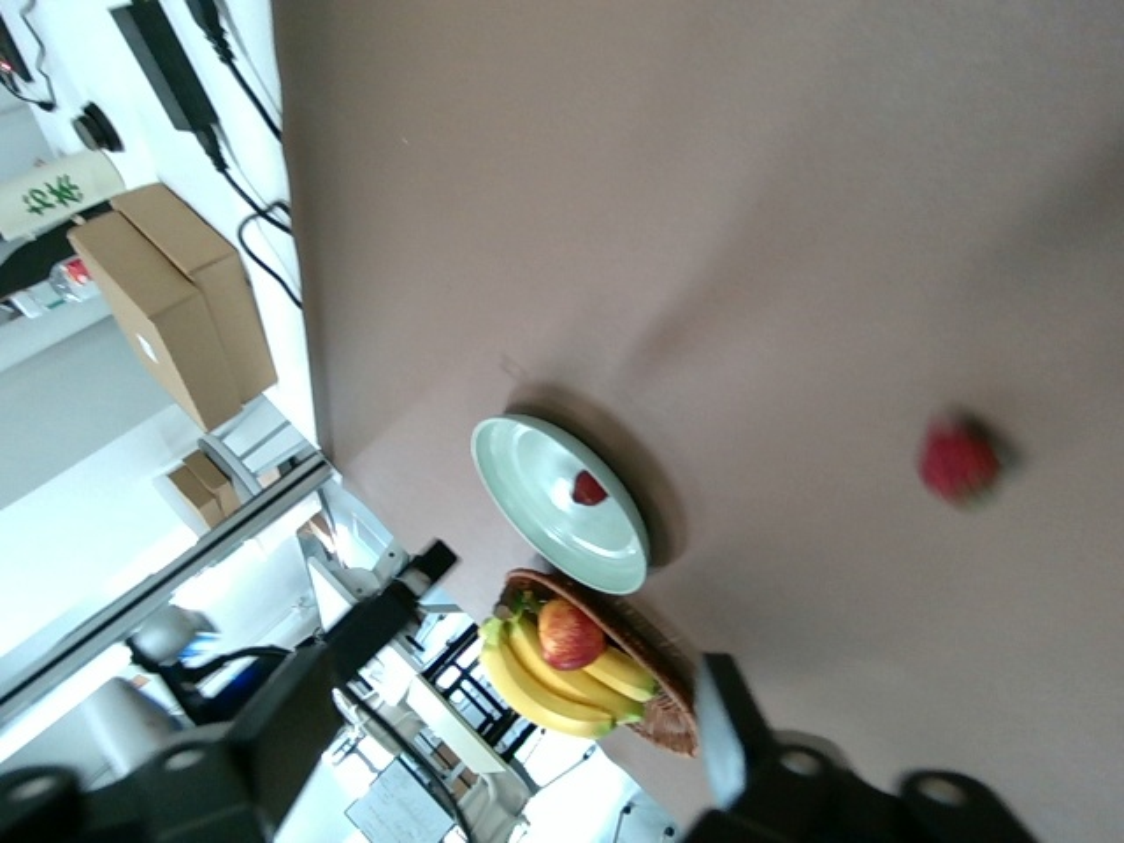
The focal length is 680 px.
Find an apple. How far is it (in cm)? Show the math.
Pixel: (571, 634)
Opposite edges: (541, 611), (590, 661)
Size in the image = √((590 - 541)² + (661 - 611)²) = 70 px
Physical size ≈ 7.0 cm
Distance = focal length × physical size / size in the image = 680 × 7.0 / 70 = 68.0 cm
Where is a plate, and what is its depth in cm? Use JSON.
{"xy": [529, 494], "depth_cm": 63.3}
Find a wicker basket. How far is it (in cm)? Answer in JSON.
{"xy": [659, 675], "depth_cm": 65.5}
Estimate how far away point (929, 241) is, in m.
0.269
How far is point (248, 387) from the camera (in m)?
0.997
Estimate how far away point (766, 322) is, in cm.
34.7
